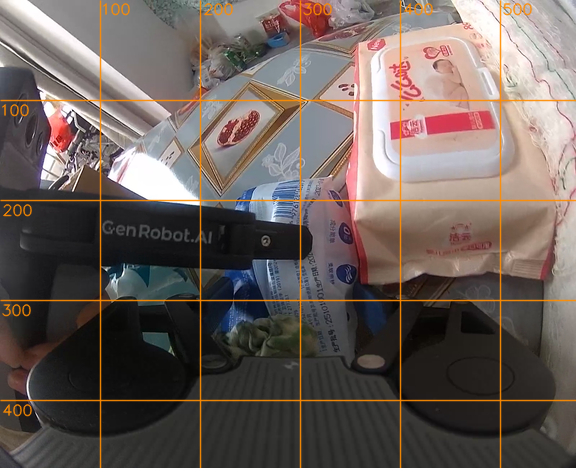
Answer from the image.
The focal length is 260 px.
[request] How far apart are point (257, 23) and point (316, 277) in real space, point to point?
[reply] 62.4 in
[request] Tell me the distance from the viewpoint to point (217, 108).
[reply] 13.3 in
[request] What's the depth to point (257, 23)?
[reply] 48.0 in
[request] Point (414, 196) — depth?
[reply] 4.3 in
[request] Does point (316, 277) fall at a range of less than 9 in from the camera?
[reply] yes
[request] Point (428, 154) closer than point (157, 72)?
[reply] yes
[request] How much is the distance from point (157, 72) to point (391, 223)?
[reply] 60.6 in
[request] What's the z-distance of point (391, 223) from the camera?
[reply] 4.5 in
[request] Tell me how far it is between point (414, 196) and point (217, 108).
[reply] 12.2 in
